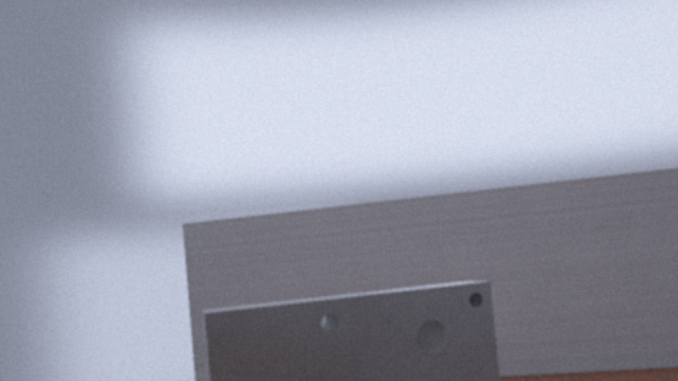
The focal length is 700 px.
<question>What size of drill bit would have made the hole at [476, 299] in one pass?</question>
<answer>1.1cm</answer>
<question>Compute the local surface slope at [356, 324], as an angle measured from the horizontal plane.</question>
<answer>90 deg</answer>
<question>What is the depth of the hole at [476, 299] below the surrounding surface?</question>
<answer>1.6cm</answer>
